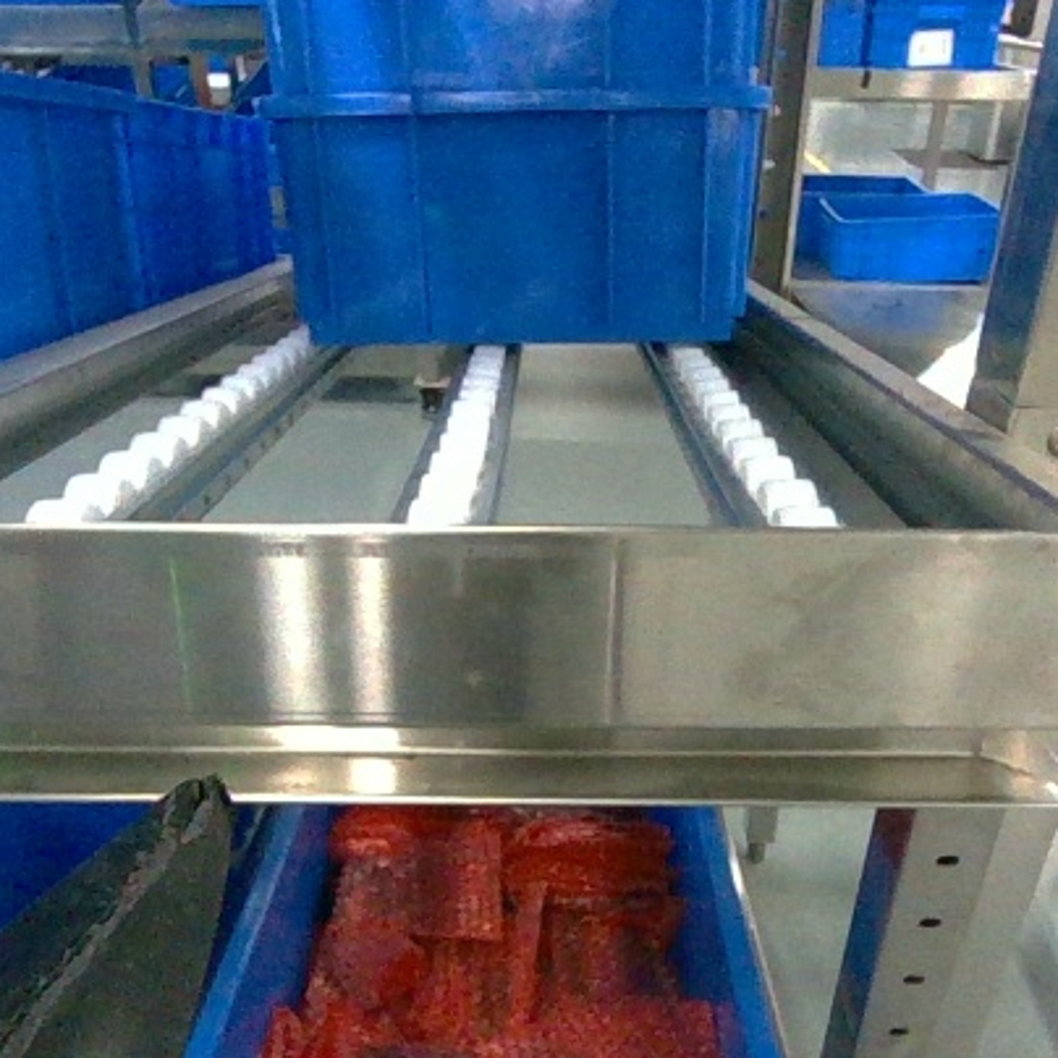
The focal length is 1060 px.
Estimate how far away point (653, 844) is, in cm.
91.4
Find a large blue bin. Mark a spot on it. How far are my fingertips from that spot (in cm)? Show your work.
Where the fingertips would meet: pixel (649, 825), depth ~ 10.1 cm
Large blue bin: pixel (517, 119), depth ~ 70.7 cm
Ahead = object depth - fingertip depth = 70.7 - 10.1 = 60.6 cm
Right of the fingertips ~ -3.5 cm
Down from the fingertips ~ -33.8 cm
Straight-line distance = sqrt(ahead**2 + right**2 + down**2) = sqrt(60.6**2 + (-3.5)**2 + (-33.8)**2) = 69.5 cm
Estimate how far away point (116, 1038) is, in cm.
7.7
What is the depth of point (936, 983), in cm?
62.1
